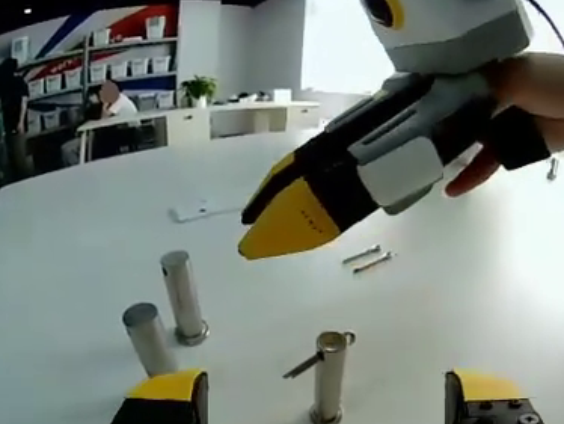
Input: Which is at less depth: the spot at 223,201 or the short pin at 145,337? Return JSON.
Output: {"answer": "short pin at 145,337"}
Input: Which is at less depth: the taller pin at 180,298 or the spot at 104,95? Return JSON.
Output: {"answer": "taller pin at 180,298"}
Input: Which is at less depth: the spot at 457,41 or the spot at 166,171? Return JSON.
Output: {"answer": "spot at 457,41"}
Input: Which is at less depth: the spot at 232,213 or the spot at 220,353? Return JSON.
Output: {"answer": "spot at 220,353"}
